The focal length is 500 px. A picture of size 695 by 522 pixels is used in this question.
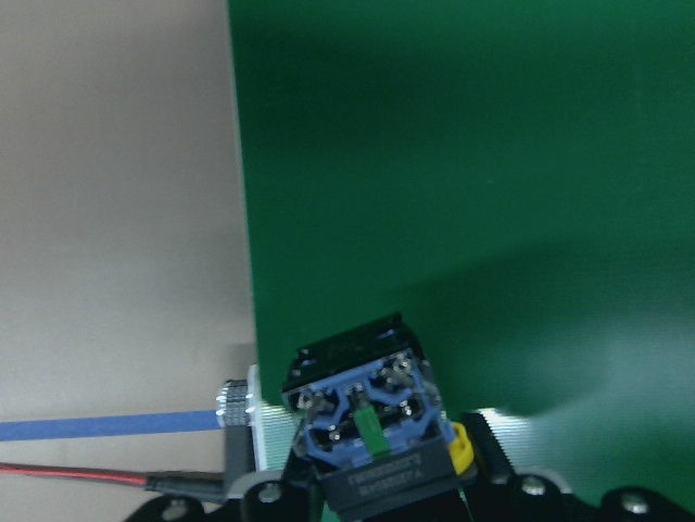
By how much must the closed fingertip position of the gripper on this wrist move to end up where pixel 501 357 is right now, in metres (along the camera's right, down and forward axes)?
(0.040, -0.025, 0.015)

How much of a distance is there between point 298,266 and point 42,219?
0.525 ft

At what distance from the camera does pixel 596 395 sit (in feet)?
0.57

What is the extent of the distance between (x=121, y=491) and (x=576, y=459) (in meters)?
0.22

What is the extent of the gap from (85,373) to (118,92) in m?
0.14

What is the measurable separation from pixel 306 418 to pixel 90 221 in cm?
18.3

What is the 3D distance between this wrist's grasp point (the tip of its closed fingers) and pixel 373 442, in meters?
0.04

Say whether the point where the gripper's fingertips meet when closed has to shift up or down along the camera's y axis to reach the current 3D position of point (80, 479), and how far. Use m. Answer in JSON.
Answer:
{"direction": "down", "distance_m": 0.055}

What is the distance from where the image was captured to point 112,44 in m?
0.25

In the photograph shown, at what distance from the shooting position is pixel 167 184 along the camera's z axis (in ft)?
0.82

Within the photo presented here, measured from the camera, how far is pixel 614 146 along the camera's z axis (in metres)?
0.17

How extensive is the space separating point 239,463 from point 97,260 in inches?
4.85

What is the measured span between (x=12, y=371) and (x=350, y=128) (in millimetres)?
222

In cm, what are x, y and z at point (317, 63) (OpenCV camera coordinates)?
(-1.1, -6.9, 17.5)

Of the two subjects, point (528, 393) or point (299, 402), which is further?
point (528, 393)

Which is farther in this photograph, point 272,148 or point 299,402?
point 272,148

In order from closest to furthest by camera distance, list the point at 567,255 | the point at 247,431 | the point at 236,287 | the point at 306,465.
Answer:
the point at 306,465, the point at 567,255, the point at 247,431, the point at 236,287

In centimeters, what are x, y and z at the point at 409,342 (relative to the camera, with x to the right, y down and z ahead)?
(1.6, 2.1, 13.3)

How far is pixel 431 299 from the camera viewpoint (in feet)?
0.57

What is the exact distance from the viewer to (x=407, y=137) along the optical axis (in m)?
0.17

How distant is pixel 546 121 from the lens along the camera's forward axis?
16.9 cm

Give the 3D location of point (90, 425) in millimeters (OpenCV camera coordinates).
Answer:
(-134, 84, 259)

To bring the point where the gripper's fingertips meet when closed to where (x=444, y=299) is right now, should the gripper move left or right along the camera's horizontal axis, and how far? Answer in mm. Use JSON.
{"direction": "right", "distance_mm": 20}

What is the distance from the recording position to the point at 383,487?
0.13 m

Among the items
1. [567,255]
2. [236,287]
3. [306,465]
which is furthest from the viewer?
[236,287]

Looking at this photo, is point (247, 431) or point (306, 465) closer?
point (306, 465)

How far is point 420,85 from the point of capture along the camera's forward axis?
0.564 feet
